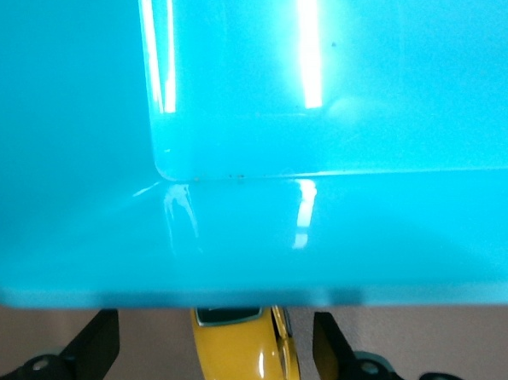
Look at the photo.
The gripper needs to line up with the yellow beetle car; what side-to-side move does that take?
right 0.5 in
